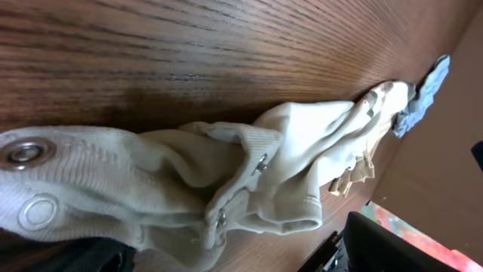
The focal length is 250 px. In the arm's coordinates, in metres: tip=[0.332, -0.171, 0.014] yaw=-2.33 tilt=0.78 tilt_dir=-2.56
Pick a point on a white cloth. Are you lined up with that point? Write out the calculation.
White cloth: at (155, 189)
Going straight down, the gripper lands at: (226, 211)
Gap right in the image ≈ -0.022 m
Gap up in the image ≈ 0.022 m
Image right, in the arm's axes = (cos(yaw), sin(yaw)) = (cos(-2.33), sin(-2.33)) = (-0.688, -0.725)
Image up, in the arm's axes = (-sin(yaw), cos(yaw)) = (0.725, -0.688)
Move = gap right × image right + gap up × image up = -0.022 × (-0.688, -0.725) + 0.022 × (0.725, -0.688) = (0.031, 0.001) m
Goal = tip + move = (0.332, -0.171) + (0.031, 0.001) = (0.363, -0.170) m
Distance to move = √(0.031² + 0.001²) = 0.031 m
Lined up (within 0.02 m)? 0.031 ≥ 0.02, so no
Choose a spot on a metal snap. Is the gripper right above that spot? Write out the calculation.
Metal snap: at (29, 151)
Going straight down, the gripper lands at: (226, 211)
Gap right in the image ≈ -0.045 m
Gap up in the image ≈ 0.046 m
Image right, in the arm's axes = (cos(yaw), sin(yaw)) = (cos(-2.33), sin(-2.33)) = (-0.688, -0.725)
Image up, in the arm's axes = (-sin(yaw), cos(yaw)) = (0.725, -0.688)
Move = gap right × image right + gap up × image up = -0.045 × (-0.688, -0.725) + 0.046 × (0.725, -0.688) = (0.064, 0.001) m
Goal = tip + move = (0.332, -0.171) + (0.064, 0.001) = (0.396, -0.170) m
Distance to move = √(0.064² + 0.001²) = 0.064 m
Lined up (within 0.02 m)? 0.064 ≥ 0.02, so no
